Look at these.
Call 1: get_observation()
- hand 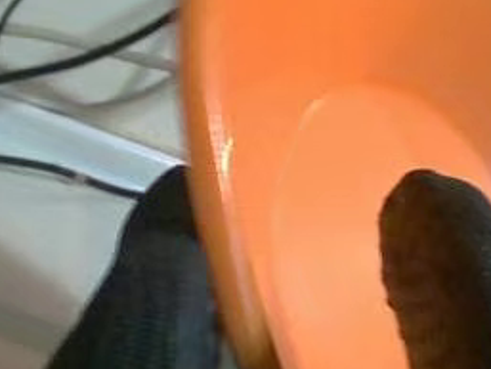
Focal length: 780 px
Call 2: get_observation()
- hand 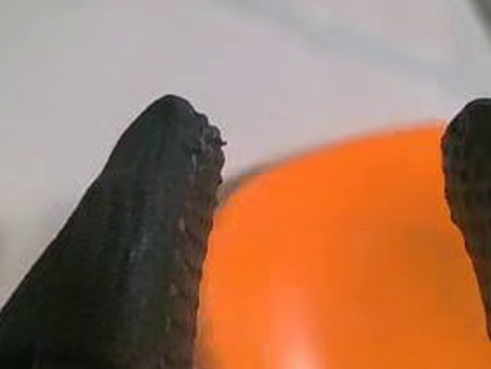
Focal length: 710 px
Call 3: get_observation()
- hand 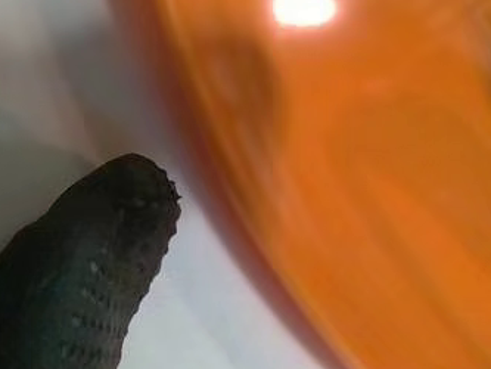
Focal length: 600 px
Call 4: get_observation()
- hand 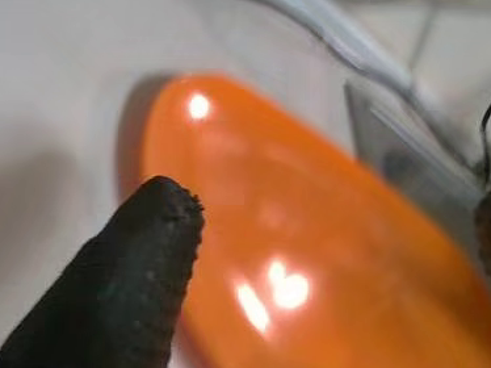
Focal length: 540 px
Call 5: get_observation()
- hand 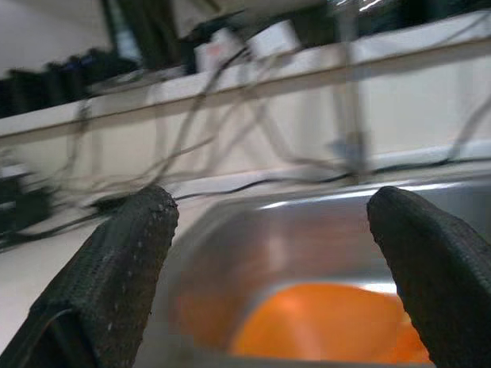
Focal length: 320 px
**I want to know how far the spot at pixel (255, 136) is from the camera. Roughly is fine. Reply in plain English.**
611 mm from the camera.

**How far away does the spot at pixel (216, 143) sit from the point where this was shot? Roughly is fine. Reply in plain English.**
It's 628 mm away.

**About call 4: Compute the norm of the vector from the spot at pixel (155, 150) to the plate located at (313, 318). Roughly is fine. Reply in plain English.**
Roughly 104 mm.

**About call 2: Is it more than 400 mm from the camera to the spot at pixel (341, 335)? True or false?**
false

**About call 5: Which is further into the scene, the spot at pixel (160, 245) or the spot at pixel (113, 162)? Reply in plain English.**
Farther: the spot at pixel (113, 162)

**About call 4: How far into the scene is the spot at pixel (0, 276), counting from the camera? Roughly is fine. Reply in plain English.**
169 mm or so.

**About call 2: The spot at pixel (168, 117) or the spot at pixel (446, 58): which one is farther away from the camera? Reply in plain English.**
That would be the spot at pixel (446, 58).

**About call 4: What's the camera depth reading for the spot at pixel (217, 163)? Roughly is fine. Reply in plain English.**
Roughly 261 mm from the viewpoint.

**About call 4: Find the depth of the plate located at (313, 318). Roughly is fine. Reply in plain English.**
Roughly 241 mm.

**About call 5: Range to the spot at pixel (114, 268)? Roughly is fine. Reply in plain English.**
Roughly 64 mm.

